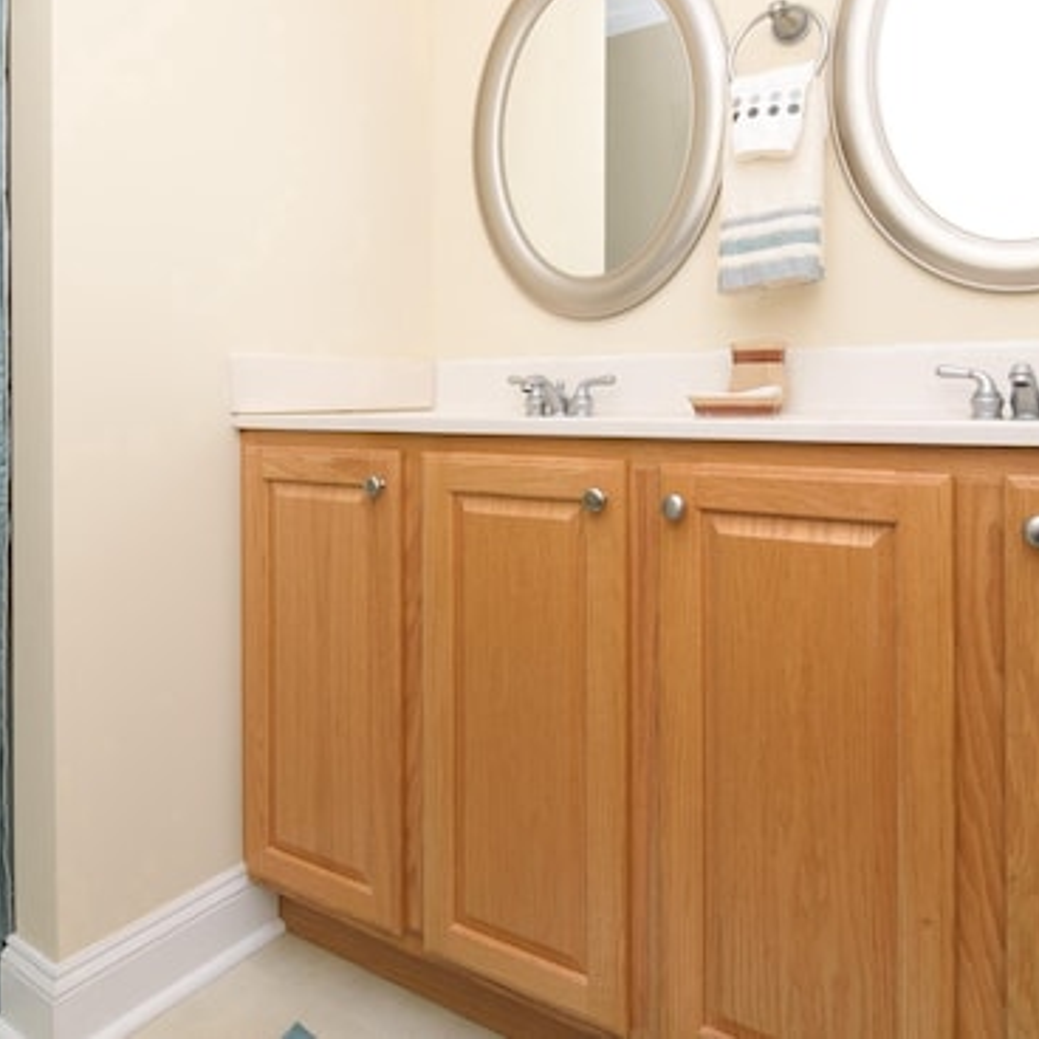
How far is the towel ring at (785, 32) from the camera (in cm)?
148.7
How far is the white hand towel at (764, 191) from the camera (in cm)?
146.3
